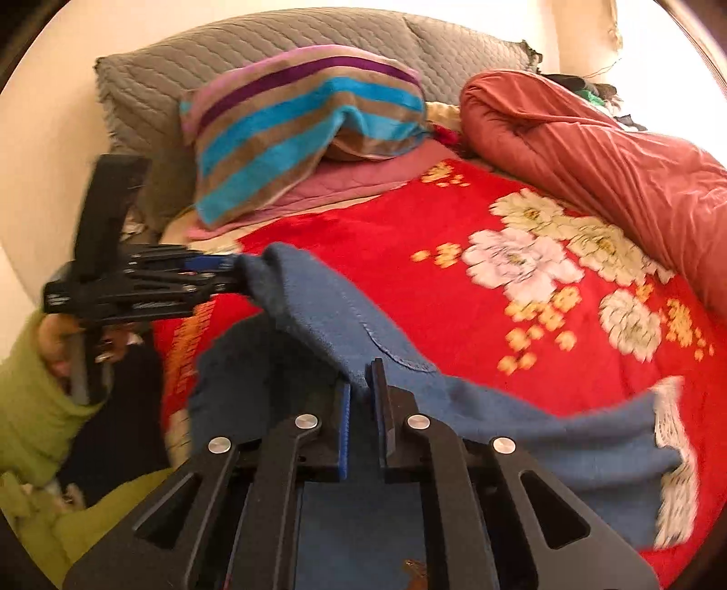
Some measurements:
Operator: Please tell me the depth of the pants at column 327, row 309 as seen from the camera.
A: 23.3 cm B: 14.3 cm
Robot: B
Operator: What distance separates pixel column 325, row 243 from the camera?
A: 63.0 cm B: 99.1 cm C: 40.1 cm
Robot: C
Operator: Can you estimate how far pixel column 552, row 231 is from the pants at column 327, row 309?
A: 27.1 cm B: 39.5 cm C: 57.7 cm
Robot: B
